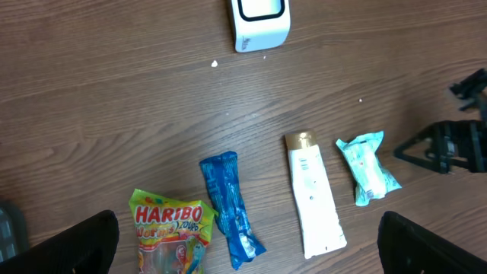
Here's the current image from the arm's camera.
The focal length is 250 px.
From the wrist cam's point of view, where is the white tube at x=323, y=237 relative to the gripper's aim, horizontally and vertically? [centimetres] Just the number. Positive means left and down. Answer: [-13.3, 25.9]
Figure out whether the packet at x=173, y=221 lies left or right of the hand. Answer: left
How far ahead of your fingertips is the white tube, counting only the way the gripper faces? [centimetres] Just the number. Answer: 22.8
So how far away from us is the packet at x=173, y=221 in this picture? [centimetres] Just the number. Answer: 36.3
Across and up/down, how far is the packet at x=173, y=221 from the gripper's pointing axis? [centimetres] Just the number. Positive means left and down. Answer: [10.5, 19.8]
